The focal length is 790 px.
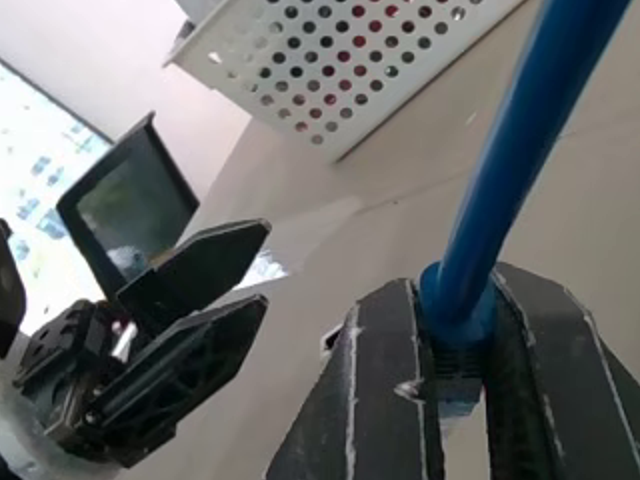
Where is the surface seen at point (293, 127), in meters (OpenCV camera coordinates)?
(-0.018, -0.079, 0.551)

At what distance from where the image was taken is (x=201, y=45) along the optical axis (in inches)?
20.24

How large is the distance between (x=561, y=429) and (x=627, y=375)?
0.01 m

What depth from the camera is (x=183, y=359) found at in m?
0.29

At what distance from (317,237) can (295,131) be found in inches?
3.37

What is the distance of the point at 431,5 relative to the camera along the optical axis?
482 millimetres

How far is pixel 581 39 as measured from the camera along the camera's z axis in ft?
0.19

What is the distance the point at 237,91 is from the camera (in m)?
0.54

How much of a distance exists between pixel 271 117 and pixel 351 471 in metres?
0.50

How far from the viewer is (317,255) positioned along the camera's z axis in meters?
0.49

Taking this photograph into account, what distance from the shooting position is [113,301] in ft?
1.15

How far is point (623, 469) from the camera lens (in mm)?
62

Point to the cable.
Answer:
(587,13)

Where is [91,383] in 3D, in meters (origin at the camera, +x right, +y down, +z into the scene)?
(-0.087, 0.054, 0.308)

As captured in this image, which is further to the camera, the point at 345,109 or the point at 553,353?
the point at 345,109

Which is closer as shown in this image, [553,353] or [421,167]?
[553,353]

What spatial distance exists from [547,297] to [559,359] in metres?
0.01
